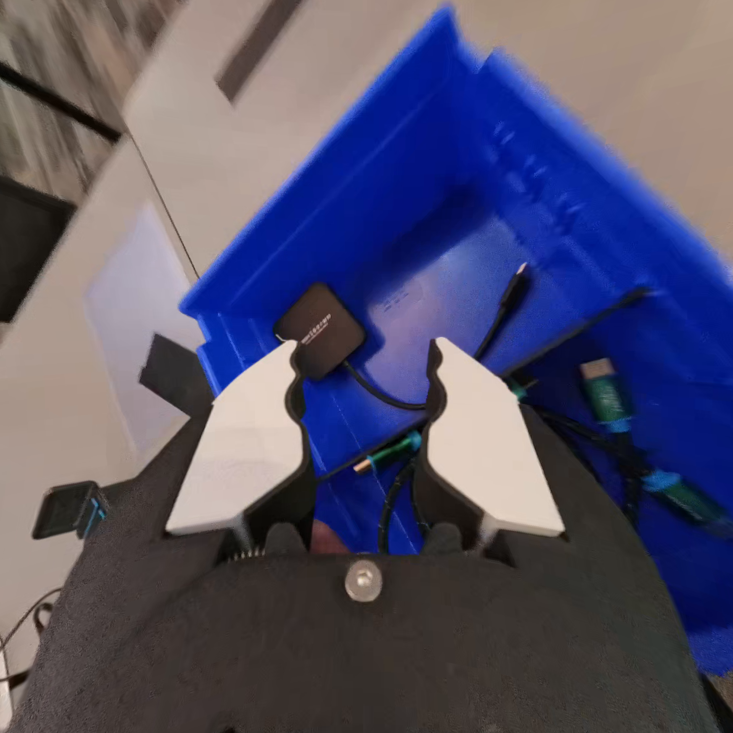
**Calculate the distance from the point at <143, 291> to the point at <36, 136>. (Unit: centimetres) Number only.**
300.3

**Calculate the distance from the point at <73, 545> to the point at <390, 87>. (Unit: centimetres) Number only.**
71.8

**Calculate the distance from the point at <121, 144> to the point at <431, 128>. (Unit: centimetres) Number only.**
50.0

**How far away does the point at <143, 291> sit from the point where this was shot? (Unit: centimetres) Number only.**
41.3

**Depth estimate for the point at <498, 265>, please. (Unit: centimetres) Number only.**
21.2

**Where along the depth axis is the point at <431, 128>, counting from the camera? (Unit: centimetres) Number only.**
17.5

